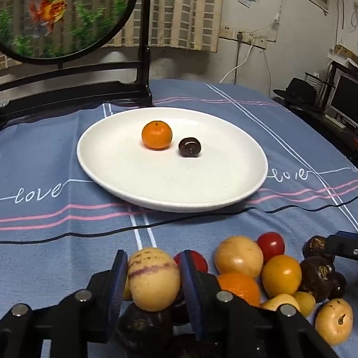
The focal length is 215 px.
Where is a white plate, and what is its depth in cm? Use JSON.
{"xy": [153, 178], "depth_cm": 25.9}
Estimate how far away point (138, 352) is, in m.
0.115
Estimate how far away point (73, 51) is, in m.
0.321
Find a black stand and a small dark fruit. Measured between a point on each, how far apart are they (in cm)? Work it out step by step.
Black stand: at (66, 93), depth ~ 37.6 cm
Small dark fruit: at (190, 147), depth ~ 28.6 cm
Difference across the image ~ 27.3 cm
Depth difference = 37.6 - 28.6 = 9.0 cm
Distance = sqrt(difference across the image**2 + depth difference**2) = sqrt(27.3**2 + 9.0**2) = 28.7 cm
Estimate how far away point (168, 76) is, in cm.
100.1
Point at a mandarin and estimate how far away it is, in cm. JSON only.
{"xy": [156, 134], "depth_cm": 29.1}
